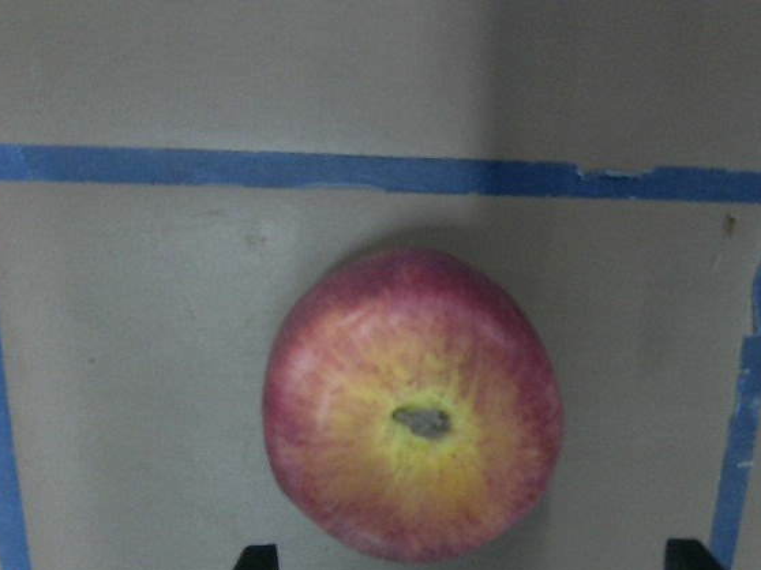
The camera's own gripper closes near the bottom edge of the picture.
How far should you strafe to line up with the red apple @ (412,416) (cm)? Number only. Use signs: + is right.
-1.4

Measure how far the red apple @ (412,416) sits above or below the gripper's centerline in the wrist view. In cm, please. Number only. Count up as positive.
4.1

